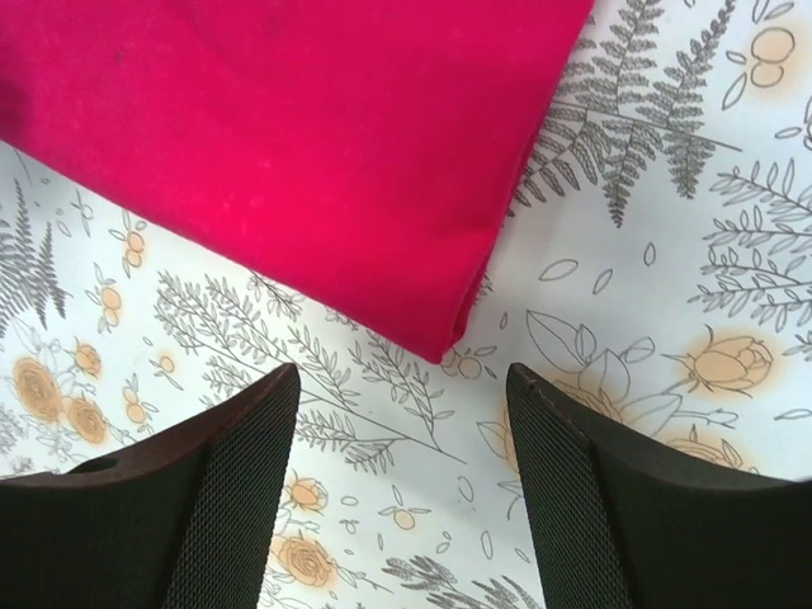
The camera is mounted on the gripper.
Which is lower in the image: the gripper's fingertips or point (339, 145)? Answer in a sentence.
In the image, the gripper's fingertips appear lower than point (339, 145).
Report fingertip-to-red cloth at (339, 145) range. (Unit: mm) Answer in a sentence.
It measures 78 mm.
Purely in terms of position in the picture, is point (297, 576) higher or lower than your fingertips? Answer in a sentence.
Point (297, 576) is lower in the picture.
